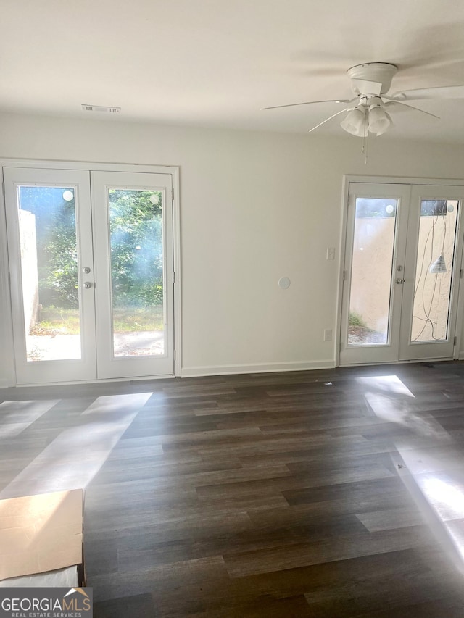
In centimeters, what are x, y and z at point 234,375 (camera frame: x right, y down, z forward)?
(3, 73, 474)

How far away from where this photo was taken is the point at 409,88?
10.5ft

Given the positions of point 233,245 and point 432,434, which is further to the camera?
point 233,245

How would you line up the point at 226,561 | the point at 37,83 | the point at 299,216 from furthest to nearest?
the point at 299,216 → the point at 37,83 → the point at 226,561

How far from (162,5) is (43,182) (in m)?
2.48

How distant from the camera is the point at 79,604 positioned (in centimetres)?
138

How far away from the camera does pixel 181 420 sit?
3.54 meters

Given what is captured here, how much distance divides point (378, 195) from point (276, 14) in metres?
3.10

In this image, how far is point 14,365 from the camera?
4.26m

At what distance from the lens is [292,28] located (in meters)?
2.30

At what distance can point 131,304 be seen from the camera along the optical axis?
14.6 feet

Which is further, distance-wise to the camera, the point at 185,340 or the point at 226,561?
the point at 185,340

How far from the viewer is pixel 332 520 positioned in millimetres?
2311

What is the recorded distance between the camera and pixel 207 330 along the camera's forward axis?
4.66 meters

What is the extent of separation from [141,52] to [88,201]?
1863 millimetres

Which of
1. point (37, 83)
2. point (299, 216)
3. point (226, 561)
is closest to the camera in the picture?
point (226, 561)

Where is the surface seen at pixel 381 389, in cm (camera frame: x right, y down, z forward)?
(151, 81, 436)

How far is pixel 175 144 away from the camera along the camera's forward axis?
14.2 feet

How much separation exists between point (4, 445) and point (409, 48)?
369 cm

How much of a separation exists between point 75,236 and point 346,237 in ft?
9.55

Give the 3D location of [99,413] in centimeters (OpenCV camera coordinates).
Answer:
(-113, 89, 367)

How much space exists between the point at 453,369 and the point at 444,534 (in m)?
3.24
